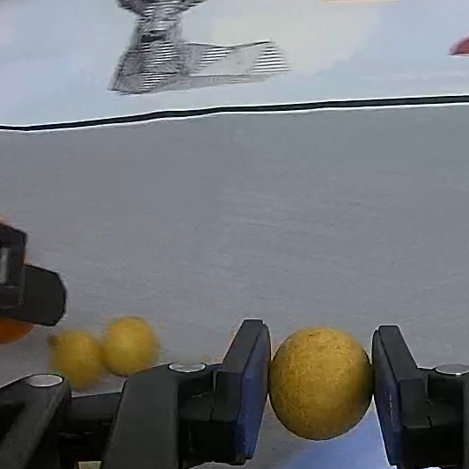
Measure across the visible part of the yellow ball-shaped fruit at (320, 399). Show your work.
Real span ≈ 2.4 cm
Opposite edges: (320, 326), (320, 440)
Span in the image = 440 - 326 = 114 px
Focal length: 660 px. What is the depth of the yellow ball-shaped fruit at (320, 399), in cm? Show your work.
Distance = focal length × real span / span in the image = 660 × 2.4 / 114 = 13.9 cm
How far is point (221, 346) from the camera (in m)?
0.29
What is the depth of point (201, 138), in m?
0.39
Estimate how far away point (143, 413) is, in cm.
8.5
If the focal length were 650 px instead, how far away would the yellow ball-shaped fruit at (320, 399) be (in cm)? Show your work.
Distance = focal length × real span / span in the image = 650 × 2.4 / 114 = 13.7 cm
